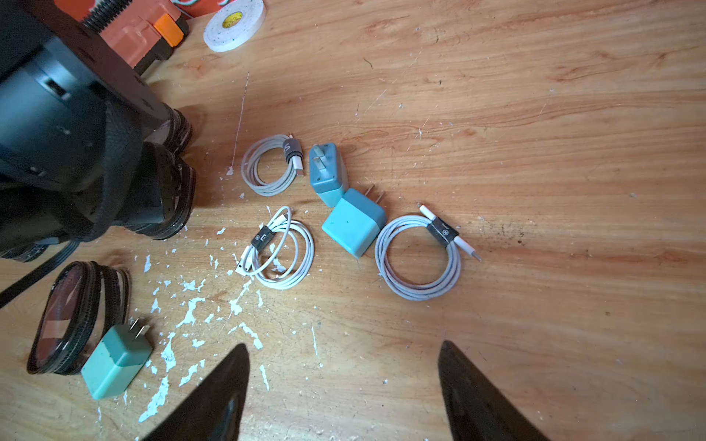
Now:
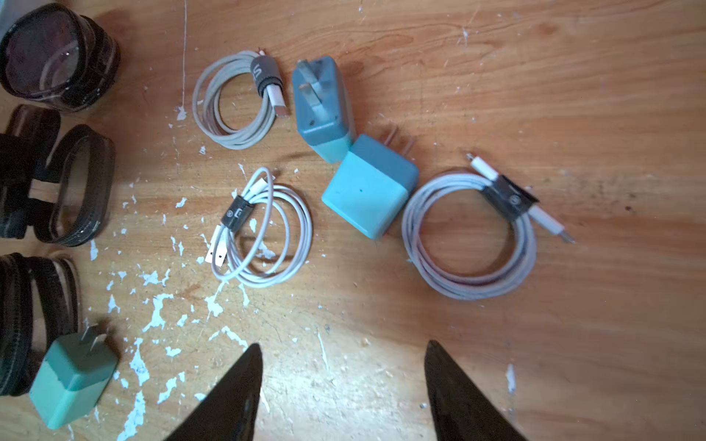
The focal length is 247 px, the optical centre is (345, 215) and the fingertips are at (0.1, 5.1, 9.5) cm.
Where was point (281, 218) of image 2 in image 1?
[293, 243]
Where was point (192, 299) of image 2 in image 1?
[219, 302]
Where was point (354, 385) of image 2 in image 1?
[335, 367]
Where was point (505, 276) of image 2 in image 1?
[440, 283]
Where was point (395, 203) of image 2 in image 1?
[370, 232]
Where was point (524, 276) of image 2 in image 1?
[453, 284]
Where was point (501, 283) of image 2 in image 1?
[437, 288]
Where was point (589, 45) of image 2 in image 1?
[493, 143]
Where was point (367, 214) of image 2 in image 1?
[350, 238]
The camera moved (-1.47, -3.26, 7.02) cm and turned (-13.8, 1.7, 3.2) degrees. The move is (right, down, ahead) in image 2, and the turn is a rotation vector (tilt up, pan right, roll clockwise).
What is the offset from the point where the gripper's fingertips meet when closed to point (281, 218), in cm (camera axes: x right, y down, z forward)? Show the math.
Match in image 1: (293, 243)
Lens distortion: small, but non-square pixels can throw off triangulation
Estimated depth ≈ 18.0 cm
Right of the camera = (x - centre x) · depth / focal length = (281 - 345) · 18.0 / 247 = -4.7 cm
Down from the camera = (y - centre y) · depth / focal length = (218 - 215) · 18.0 / 247 = 0.2 cm
From the fingertips = (right, down, depth) - fingertips = (-4.7, 0.2, 18.0) - (0.1, 5.1, 9.5) = (-4.8, -4.9, 8.5) cm
Would the fingertips close on that exact spot? no
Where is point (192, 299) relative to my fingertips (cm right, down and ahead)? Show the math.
Match in image 1: (219, 302)
Lens distortion: small
With the camera's turn undone = (219, 302) rotated by (13.8, -1.7, -3.2) degrees = (220, 247)
Disparity in y = 247 - 299 = -52 px
Pixels from centre = 247 - 215 = 32 px
Depth = (focal length · move down - pixels from centre · move ahead) / disparity = (247 · (-3.26) - 32 · 7.02) / (-52) = (-805.22 - 224.64) / (-52) = -1029.86 / (-52) = 19.8 cm
Right of the camera ≈ -12.3 cm
Down from the camera ≈ 6.3 cm
From the fingertips = (right, down, depth) - fingertips = (-12.3, 6.3, 19.8) - (0.1, 5.1, 9.5) = (-12.4, 1.2, 10.3) cm
Would the fingertips close on that exact spot? no
